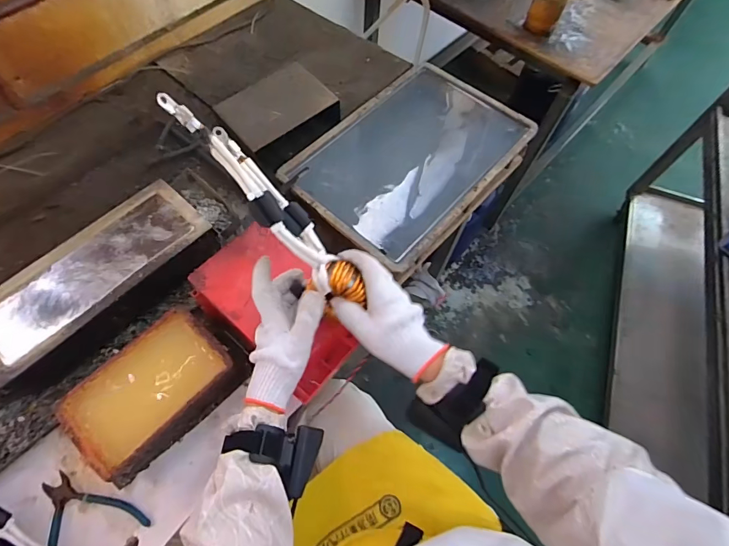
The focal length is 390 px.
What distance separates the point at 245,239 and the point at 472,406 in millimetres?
371

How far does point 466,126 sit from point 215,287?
664 mm

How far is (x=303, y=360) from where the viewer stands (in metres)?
0.43

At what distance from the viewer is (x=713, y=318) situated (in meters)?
1.00

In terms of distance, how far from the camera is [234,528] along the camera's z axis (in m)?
0.34

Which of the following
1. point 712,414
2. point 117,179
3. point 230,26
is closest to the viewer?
point 117,179

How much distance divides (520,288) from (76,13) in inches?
63.71

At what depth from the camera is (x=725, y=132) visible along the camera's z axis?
1245 millimetres

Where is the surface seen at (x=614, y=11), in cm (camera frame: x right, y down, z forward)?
(69.7, -73.3, 110.6)

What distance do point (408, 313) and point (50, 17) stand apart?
0.92 m

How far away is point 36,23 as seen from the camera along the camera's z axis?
0.74 m

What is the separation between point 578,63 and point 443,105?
1.355ft

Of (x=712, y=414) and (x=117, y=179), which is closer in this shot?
(x=117, y=179)

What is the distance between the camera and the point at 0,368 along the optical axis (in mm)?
508

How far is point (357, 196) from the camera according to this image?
1095mm

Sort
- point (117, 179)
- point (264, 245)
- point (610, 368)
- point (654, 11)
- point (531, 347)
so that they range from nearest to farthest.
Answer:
point (264, 245) → point (117, 179) → point (654, 11) → point (610, 368) → point (531, 347)

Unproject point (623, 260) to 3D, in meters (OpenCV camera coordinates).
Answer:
(1.050, -0.050, 1.627)

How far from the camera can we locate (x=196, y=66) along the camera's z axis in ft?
2.95

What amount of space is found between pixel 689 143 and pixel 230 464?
70.34 inches

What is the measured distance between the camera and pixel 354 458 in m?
0.57

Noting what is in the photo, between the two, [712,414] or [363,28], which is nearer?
[712,414]

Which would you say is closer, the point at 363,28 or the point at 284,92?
the point at 284,92

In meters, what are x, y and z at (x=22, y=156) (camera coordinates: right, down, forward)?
(-0.698, -0.239, 0.786)
